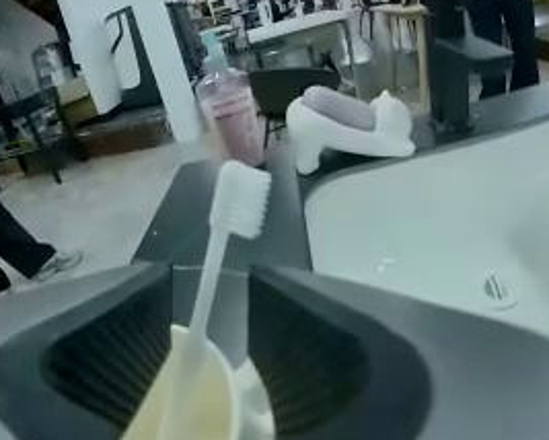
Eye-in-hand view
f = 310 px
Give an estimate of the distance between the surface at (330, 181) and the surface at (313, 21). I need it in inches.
I get 77.1 inches.
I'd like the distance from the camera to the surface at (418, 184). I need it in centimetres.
I'd estimate 30.9 centimetres.
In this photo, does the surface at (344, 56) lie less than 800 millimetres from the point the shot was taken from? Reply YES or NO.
NO
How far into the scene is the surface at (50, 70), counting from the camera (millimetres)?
It's about 3043 millimetres away.
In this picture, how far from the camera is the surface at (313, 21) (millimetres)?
The surface at (313, 21) sits about 1821 millimetres away.
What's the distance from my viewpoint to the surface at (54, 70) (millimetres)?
About 3012 millimetres.
